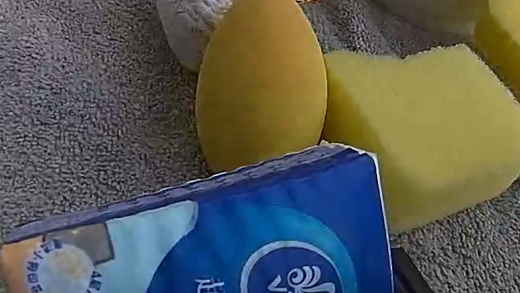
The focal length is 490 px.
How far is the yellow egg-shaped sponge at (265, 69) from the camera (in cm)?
13.9
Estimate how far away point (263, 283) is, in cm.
8.2
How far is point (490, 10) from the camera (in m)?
0.18
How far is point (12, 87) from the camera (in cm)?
16.3
